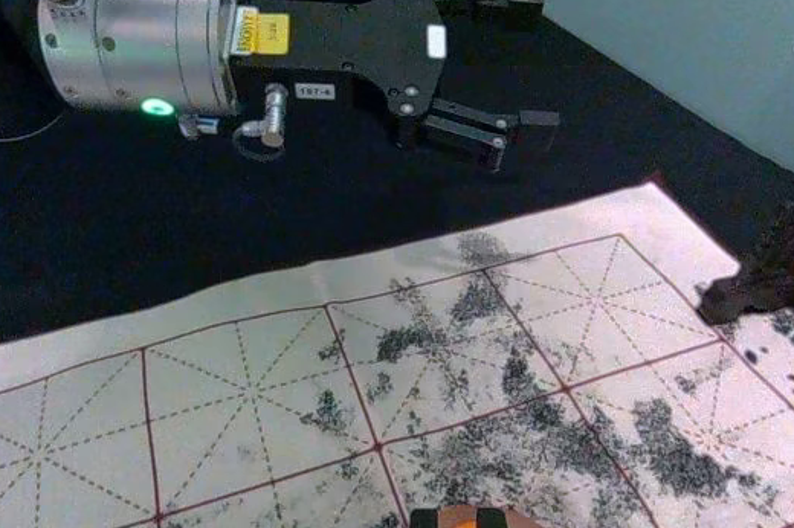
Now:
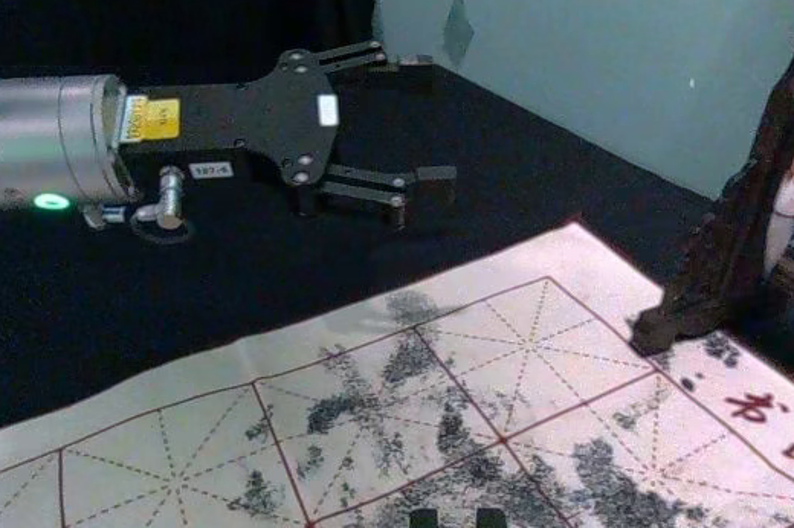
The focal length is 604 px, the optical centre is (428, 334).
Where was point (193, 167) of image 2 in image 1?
[298, 86]
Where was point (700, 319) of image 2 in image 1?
[772, 295]
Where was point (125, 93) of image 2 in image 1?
[236, 3]
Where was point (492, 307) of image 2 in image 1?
[562, 258]
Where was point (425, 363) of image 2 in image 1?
[493, 306]
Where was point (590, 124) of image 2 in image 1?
[676, 80]
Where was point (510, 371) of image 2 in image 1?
[577, 323]
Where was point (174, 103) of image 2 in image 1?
[284, 18]
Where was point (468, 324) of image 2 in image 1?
[537, 272]
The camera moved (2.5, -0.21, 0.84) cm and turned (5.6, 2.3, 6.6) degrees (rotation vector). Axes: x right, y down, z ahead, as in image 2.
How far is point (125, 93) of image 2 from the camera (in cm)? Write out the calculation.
Same point in image 1: (236, 3)
Lens distortion: small
Without the rotation = (236, 3) rotated by (-5.6, -2.3, -6.6) degrees = (186, 96)
Parallax in x = 186 - 125 = 61 px
Pixels from centre = 186 - 428 = -242 px
Depth = (focal length · move right - pixels from centre · move ahead) / parallax = (604 · 2.5 - (-242) · 0.84) / 61 = (1510 - (-203.28)) / 61 = 1713.28 / 61 = 28.1 cm
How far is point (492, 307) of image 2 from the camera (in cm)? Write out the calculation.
Same point in image 1: (562, 258)
Lens distortion: small
Without the rotation = (562, 258) rotated by (-5.6, -2.3, -6.6) degrees = (530, 304)
Parallax in x = 530 - 492 = 38 px
Pixels from centre = 530 - 428 = 102 px
Depth = (focal length · move right - pixels from centre · move ahead) / parallax = (604 · 2.5 - 102 · 0.84) / 38 = (1510 - 85.68) / 38 = 1424.32 / 38 = 37.5 cm
